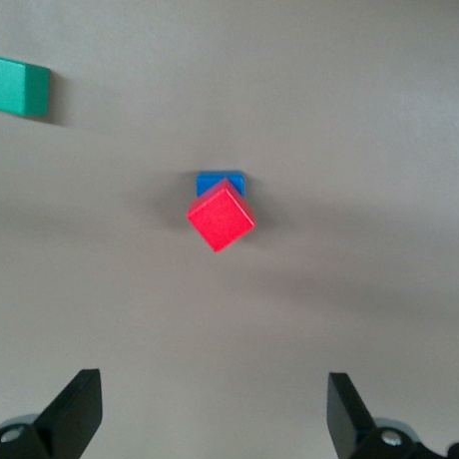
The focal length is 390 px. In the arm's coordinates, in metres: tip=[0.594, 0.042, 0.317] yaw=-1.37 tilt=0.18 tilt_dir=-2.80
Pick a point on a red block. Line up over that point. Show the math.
Red block: pixel (220, 214)
Spot straight below the gripper: (224, 236)
Offset right in the picture ≈ -0.004 m
Offset up in the picture ≈ 0.022 m
Picture right, in the arm's axes = (cos(yaw), sin(yaw)) = (cos(-1.37), sin(-1.37)) = (0.199, -0.980)
Picture up, in the arm's axes = (-sin(yaw), cos(yaw)) = (0.980, 0.199)
Move = offset right · picture right + offset up · picture up = -0.004 · (0.199, -0.980) + 0.022 · (0.980, 0.199) = (0.021, 0.008) m
New position = tip + move = (0.594, 0.042) + (0.021, 0.008) = (0.615, 0.050) m
Length of the move = √(0.021² + 0.008²) = 0.022 m
Already lined up (within 0.02 m)? 0.022 ≥ 0.02, so no
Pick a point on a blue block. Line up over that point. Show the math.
Blue block: pixel (207, 180)
Spot straight below the gripper: (224, 236)
Offset right in the picture ≈ -0.018 m
Offset up in the picture ≈ 0.049 m
Picture right, in the arm's axes = (cos(yaw), sin(yaw)) = (cos(-1.37), sin(-1.37)) = (0.199, -0.980)
Picture up, in the arm's axes = (-sin(yaw), cos(yaw)) = (0.980, 0.199)
Move = offset right · picture right + offset up · picture up = -0.018 · (0.199, -0.980) + 0.049 · (0.980, 0.199) = (0.044, 0.027) m
New position = tip + move = (0.594, 0.042) + (0.044, 0.027) = (0.638, 0.069) m
Length of the move = √(0.044² + 0.027²) = 0.052 m
Already lined up (within 0.02 m)? 0.052 ≥ 0.02, so no
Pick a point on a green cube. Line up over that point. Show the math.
Green cube: pixel (7, 85)
Spot straight below the gripper: (224, 236)
Offset right in the picture ≈ -0.203 m
Offset up in the picture ≈ 0.142 m
Picture right, in the arm's axes = (cos(yaw), sin(yaw)) = (cos(-1.37), sin(-1.37)) = (0.199, -0.980)
Picture up, in the arm's axes = (-sin(yaw), cos(yaw)) = (0.980, 0.199)
Move = offset right · picture right + offset up · picture up = -0.203 · (0.199, -0.980) + 0.142 · (0.980, 0.199) = (0.099, 0.227) m
New position = tip + move = (0.594, 0.042) + (0.099, 0.227) = (0.693, 0.269) m
Length of the move = √(0.099² + 0.227²) = 0.248 m
Already lined up (within 0.02 m)? 0.248 ≥ 0.02, so no
